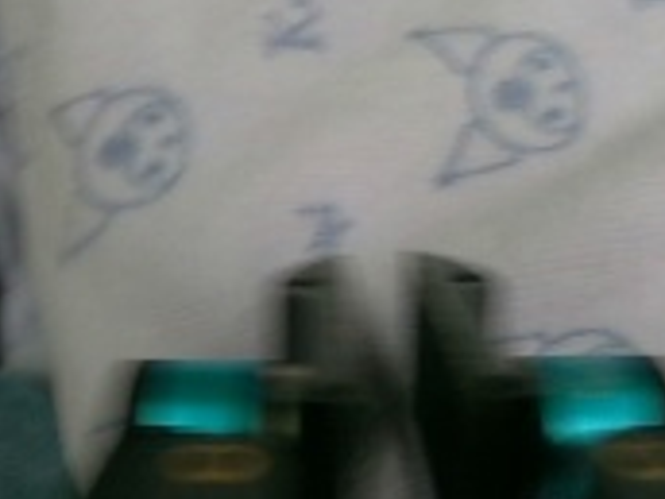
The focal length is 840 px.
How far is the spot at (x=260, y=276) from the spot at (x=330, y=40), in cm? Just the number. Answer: 4.5
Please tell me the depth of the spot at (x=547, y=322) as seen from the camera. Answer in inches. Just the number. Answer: 4.5
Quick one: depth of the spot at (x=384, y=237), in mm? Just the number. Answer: 121
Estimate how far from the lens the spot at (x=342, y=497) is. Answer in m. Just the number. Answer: 0.080
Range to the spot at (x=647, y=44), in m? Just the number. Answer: 0.135
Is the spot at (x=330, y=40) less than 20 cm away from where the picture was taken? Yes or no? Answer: yes
